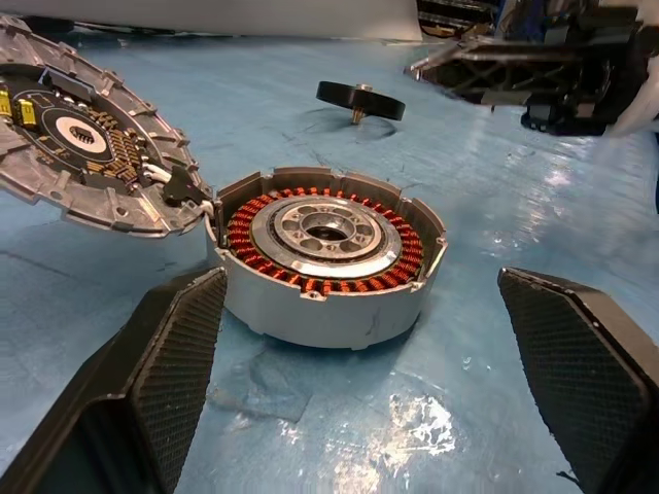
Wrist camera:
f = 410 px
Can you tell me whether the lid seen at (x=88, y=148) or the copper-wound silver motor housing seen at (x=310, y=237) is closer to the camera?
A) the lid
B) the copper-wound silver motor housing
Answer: A
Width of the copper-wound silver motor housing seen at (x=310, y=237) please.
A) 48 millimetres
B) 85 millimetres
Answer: B
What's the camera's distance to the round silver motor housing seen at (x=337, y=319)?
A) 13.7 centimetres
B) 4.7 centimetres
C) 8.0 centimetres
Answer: A
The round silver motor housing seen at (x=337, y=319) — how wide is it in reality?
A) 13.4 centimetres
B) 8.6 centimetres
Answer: B
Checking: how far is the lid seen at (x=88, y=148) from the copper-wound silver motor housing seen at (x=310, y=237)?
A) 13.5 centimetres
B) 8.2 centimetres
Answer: B
